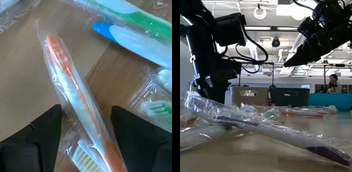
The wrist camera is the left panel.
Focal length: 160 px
Say whether I should move up or down, in my camera's view, to point at the orange toothbrush at x=79, y=103. Tell me briefly.

It has to go up to point at the orange toothbrush at x=79, y=103.

